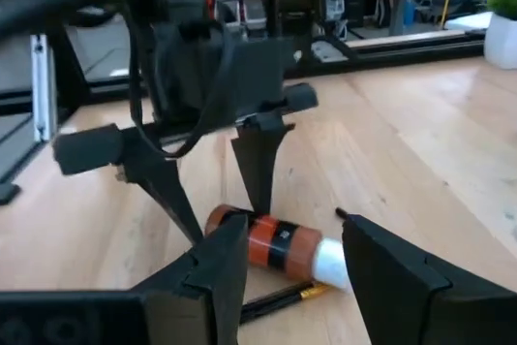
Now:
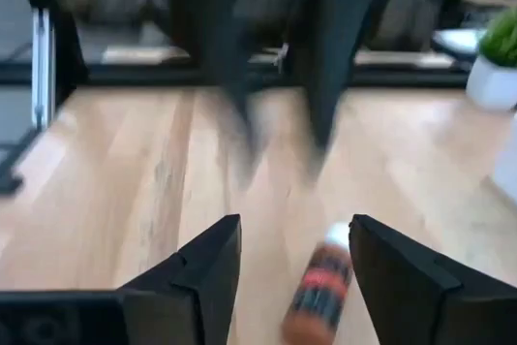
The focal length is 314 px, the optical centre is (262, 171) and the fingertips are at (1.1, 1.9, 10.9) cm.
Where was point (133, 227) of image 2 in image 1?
[122, 222]
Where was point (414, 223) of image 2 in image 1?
[436, 188]
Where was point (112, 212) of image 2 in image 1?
[103, 212]
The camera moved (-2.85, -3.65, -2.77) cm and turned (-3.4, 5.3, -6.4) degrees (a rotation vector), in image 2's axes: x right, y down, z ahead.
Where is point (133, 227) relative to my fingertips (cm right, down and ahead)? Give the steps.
In image 1: (122, 222)
Lens distortion: small
Corrected for the turn = (122, 222) rotated by (3.4, -5.3, 6.4) degrees = (83, 187)
Parallax in x = 83 − 133 = -50 px
Pixels from centre = 83 − 262 = -179 px
Depth = (focal length × move right − pixels from centre × move ahead) / parallax = (314 × (-2.85) − (-179) × (-2.77)) / (-50) = (-894.9 − 495.83) / (-50) = -1390.73 / (-50) = 27.8 cm
Right of the camera ≈ -11.6 cm
Down from the camera ≈ 5.0 cm
From the fingertips = (right, down, depth) − fingertips = (-11.6, 5.0, 27.8) − (1.1, 1.9, 10.9) = (-12.7, 3.1, 16.9) cm
Between the fingers? no
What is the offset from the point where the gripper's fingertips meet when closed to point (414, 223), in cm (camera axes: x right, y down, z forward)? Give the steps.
In image 1: (436, 188)
Lens distortion: small
Corrected for the turn = (436, 188) rotated by (3.4, -5.3, 6.4) degrees = (398, 186)
Parallax in y = 186 − 223 = -37 px
Pixels from centre = 186 − 171 = 15 px
Depth = (focal length × move down − pixels from centre × move ahead) / parallax = (314 × (-3.65) − 15 × (-2.77)) / (-37) = (-1146.1 − (-41.55)) / (-37) = -1104.55 / (-37) = 29.9 cm
Right of the camera = (x − centre x) × depth / focal length = (414 − 262) × 29.9 / 314 = 14.5 cm
Down from the camera = (y − centre y) × depth / focal length = (223 − 171) × 29.9 / 314 = 5.0 cm
From the fingertips = (right, down, depth) − fingertips = (14.5, 5.0, 29.9) − (1.1, 1.9, 10.9) = (13.4, 3.1, 19.0) cm
Between the fingers? no
